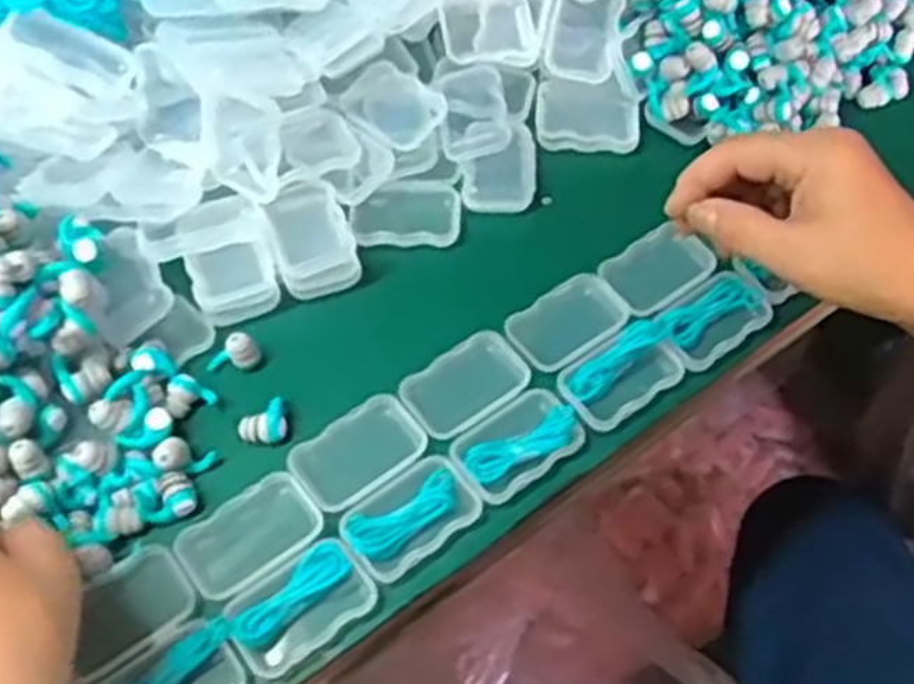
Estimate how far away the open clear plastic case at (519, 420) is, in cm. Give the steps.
Opposite edges: (446, 353), (545, 474)
Actual size ≈ 7.0 cm
Size in the image = √((545 − 446)² + (474 − 353)²) = 156 px
Focal length ≈ 1030 px
Depth = focal length × actual size ÷ size in the image = 1030 × 7.0 ÷ 156 = 46.2 cm
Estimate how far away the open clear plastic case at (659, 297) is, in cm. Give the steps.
Opposite edges: (638, 239), (741, 343)
Actual size ≈ 7.2 cm
Size in the image = √((741 − 638)² + (343 − 239)²) = 146 px
Depth = focal length × actual size ÷ size in the image = 1030 × 7.2 ÷ 146 = 50.8 cm
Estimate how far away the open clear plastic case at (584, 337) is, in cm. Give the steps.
Opposite edges: (544, 295), (647, 405)
Actual size ≈ 7.2 cm
Size in the image = √((647 − 544)² + (405 − 295)²) = 151 px
Depth = focal length × actual size ÷ size in the image = 1030 × 7.2 ÷ 151 = 49.1 cm
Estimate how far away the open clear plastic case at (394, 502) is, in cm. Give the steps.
Opposite edges: (339, 419), (437, 552)
Actual size ≈ 7.1 cm
Size in the image = √((437 − 339)² + (552 − 419)²) = 165 px
Depth = focal length × actual size ÷ size in the image = 1030 × 7.1 ÷ 165 = 44.3 cm
